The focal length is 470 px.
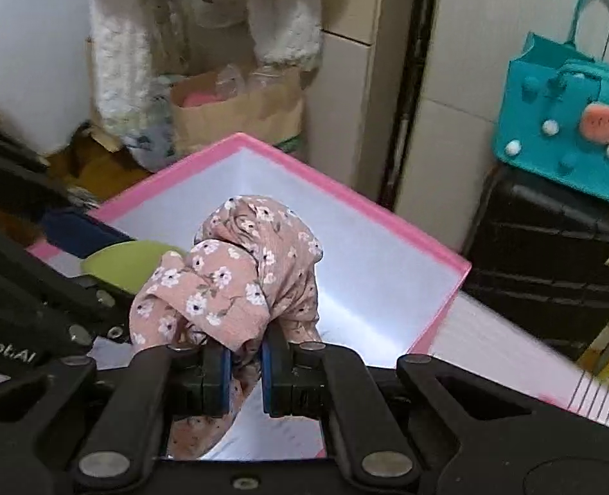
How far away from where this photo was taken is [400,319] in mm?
346

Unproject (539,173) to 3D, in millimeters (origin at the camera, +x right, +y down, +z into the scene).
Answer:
(423, -124, 774)

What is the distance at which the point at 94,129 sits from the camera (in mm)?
1353

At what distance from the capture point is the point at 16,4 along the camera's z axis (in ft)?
3.337

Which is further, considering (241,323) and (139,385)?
(241,323)

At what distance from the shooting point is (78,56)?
4.171ft

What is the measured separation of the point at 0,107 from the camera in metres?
1.149

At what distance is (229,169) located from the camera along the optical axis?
37.6 centimetres

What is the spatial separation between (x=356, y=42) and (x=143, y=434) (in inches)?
46.45

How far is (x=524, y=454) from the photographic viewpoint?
5.9cm

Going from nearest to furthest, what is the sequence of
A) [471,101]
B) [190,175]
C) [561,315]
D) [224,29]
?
[190,175] < [561,315] < [471,101] < [224,29]

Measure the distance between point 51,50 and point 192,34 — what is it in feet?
1.424

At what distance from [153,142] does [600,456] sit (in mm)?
1252

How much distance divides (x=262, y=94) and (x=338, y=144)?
33.8 centimetres

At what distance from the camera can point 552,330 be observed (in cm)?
88.4

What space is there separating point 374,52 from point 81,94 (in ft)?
3.026

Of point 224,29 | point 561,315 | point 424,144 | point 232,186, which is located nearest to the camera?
point 232,186

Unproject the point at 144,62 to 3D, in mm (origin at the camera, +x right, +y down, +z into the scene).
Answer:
(-302, -358, 838)

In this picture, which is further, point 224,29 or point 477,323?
point 224,29

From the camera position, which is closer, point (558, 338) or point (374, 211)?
point (374, 211)

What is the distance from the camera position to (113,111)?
34.07 inches

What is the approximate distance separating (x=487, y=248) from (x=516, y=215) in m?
0.096

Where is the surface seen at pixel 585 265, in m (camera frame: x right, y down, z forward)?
(0.515, 0.039, 0.766)
